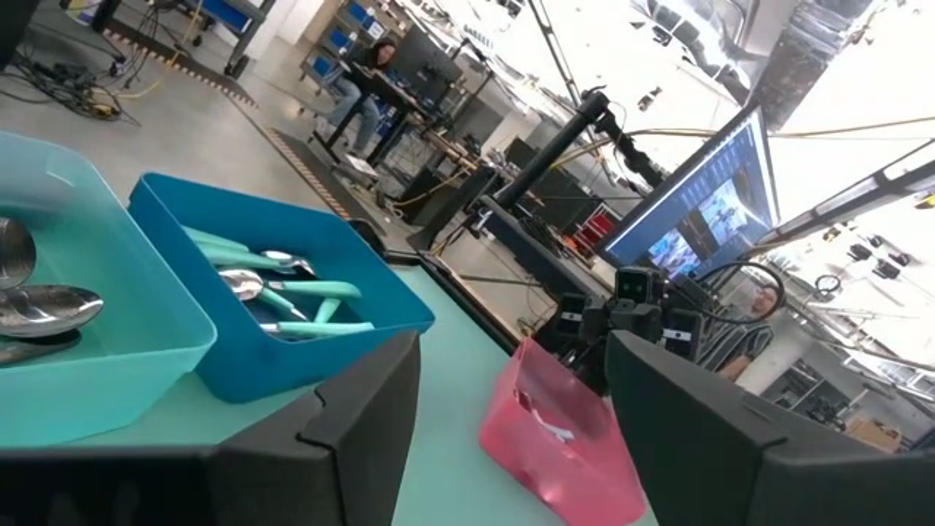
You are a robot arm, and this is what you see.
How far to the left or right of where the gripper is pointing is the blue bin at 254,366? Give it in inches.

6.1 in to the left

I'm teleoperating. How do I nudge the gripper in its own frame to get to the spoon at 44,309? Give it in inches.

10.0 in to the left, 2.3 in down and 5.7 in forward

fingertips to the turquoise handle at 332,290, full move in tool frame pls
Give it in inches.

6.3 in to the left, 5.5 in down and 14.6 in forward

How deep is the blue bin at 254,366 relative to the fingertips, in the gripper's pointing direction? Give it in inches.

approximately 6.8 in

